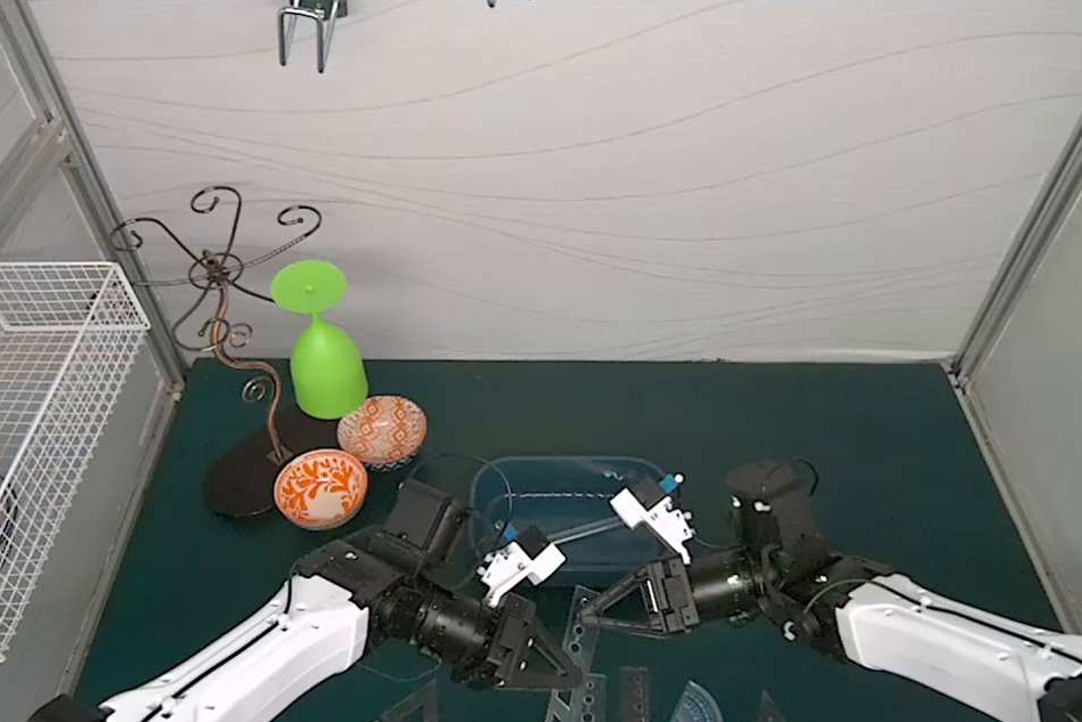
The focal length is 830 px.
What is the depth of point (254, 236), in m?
0.911
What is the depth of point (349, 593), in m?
0.597
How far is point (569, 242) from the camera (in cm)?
112.2
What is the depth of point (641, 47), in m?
0.914
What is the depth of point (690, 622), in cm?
70.5
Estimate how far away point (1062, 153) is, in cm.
100.7
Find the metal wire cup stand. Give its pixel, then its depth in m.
(242, 478), 1.074 m
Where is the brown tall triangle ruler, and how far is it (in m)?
(415, 720), 0.895 m
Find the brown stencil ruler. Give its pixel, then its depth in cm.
(635, 681), 92.5 cm
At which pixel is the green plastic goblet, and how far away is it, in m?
(326, 376), 0.909 m
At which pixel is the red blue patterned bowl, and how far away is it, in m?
(389, 432), 1.145 m
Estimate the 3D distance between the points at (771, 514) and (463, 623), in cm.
27.2
